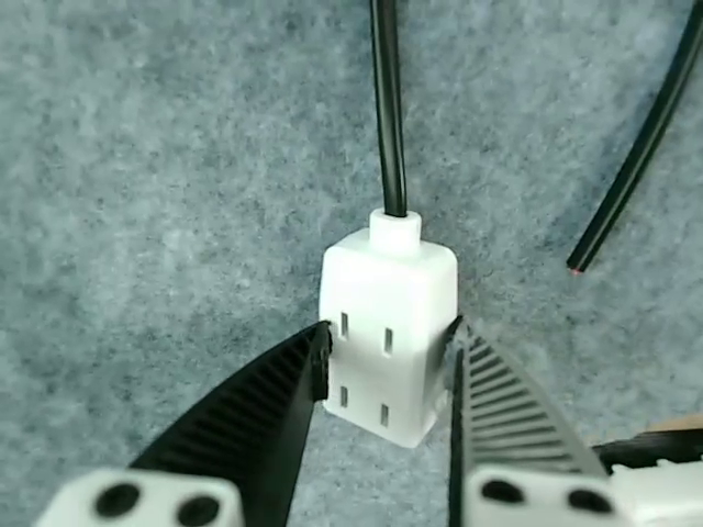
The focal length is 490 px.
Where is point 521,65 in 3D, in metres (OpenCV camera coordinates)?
(0.029, -0.034, 0.086)

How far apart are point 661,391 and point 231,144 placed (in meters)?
0.128

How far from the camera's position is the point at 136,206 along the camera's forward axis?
9.4 centimetres

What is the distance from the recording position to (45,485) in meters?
0.131

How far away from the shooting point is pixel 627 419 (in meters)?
0.139

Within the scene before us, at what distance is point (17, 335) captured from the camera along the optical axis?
0.344 ft

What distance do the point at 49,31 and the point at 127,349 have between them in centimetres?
6.5

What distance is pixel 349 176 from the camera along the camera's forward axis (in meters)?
0.094

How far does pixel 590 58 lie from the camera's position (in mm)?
86

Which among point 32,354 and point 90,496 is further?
point 32,354

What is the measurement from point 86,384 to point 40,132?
5.9 centimetres

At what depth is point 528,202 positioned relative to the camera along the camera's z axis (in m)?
0.101

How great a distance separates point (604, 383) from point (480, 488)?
7.3cm

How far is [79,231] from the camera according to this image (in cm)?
9.5

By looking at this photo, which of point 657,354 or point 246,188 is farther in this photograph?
point 657,354

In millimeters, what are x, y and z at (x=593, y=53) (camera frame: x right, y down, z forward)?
(42, -36, 86)

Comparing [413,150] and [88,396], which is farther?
[88,396]

